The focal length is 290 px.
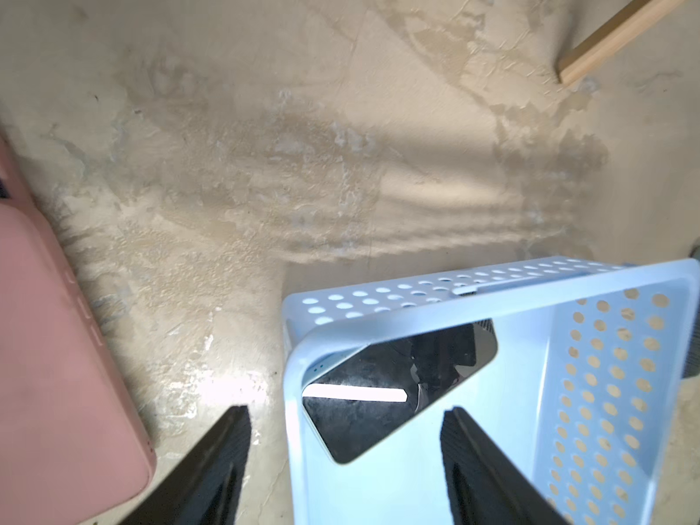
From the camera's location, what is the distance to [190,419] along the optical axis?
173mm

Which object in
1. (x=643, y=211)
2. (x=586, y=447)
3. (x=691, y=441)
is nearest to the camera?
(x=586, y=447)

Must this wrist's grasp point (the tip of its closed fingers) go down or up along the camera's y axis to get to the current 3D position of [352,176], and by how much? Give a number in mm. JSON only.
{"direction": "up", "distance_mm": 97}

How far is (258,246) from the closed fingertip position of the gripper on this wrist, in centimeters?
10.3

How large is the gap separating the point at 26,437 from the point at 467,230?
261 millimetres

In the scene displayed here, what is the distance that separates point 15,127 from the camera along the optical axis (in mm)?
120

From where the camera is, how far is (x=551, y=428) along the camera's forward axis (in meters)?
0.27

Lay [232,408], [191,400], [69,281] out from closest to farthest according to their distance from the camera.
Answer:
[232,408] < [69,281] < [191,400]

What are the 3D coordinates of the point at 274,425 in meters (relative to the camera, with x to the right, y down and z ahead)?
(-0.049, 0.098, 0.192)

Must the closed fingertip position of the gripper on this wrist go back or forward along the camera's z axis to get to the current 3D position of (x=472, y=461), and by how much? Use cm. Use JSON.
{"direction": "back", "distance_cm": 2.1}

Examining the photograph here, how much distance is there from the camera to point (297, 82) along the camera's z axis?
153 millimetres

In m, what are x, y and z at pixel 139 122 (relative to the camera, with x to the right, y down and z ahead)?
(-0.098, -0.061, 0.135)

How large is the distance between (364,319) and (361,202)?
92 millimetres

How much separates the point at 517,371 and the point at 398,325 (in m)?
0.21

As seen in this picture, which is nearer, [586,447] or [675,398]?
[675,398]

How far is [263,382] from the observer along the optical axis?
0.18 metres

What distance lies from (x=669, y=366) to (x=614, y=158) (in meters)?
0.16

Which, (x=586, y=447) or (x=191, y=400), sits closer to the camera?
(x=191, y=400)

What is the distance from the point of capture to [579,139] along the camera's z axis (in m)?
0.23

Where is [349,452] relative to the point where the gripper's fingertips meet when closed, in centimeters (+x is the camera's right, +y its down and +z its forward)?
(0.0, 7.1, 10.3)

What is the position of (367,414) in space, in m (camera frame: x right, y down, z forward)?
(0.012, 0.095, 0.201)

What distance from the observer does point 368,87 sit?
16.6cm

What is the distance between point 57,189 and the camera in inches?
5.12

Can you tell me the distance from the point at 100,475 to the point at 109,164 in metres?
0.14

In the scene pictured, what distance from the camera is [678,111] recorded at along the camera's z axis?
0.26m

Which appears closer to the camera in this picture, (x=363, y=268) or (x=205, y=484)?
(x=205, y=484)

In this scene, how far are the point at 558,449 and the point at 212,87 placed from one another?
1.211 ft
